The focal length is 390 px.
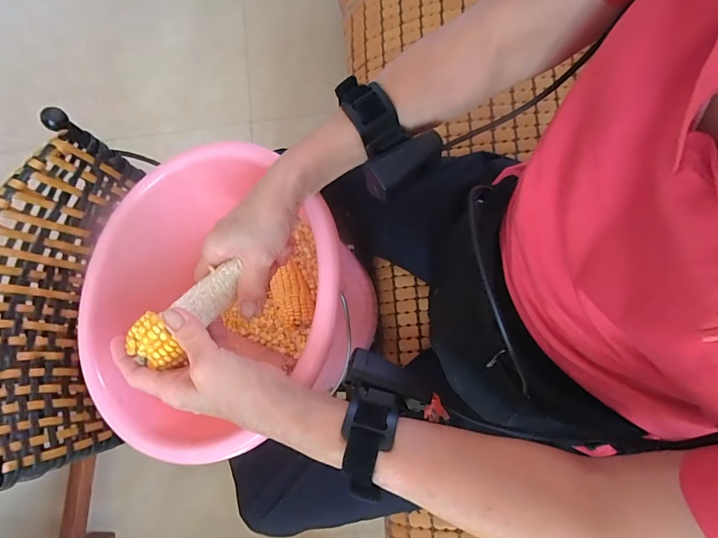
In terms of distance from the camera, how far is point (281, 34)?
1249 mm

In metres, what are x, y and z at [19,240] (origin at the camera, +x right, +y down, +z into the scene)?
(-0.352, -0.029, 0.400)

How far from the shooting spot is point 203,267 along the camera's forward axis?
32.6cm

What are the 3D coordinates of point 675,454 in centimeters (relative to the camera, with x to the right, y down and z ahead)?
(17.7, 10.3, 22.1)

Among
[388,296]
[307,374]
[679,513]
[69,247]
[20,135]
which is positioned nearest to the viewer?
[679,513]

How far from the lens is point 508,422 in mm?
341

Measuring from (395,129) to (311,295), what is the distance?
26.0 centimetres

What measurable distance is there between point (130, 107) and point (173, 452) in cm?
114.6

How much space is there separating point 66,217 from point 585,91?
0.510 m

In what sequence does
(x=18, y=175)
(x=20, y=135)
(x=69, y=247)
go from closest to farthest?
(x=18, y=175), (x=69, y=247), (x=20, y=135)

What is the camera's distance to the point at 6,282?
39.3 centimetres

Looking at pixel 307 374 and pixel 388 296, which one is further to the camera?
pixel 388 296

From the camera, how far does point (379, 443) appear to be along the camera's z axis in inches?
10.16

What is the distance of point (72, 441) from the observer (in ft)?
1.334

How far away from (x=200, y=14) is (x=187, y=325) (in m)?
1.476

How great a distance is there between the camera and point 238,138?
1108mm

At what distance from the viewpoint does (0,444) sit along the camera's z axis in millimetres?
347

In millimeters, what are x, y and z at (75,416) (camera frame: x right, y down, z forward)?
(-307, 160, 421)

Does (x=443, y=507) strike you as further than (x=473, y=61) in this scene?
No

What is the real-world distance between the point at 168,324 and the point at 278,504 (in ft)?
0.843

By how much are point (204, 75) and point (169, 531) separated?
1.250 m

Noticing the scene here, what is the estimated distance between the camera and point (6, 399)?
0.365 m

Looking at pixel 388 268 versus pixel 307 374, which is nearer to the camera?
pixel 307 374
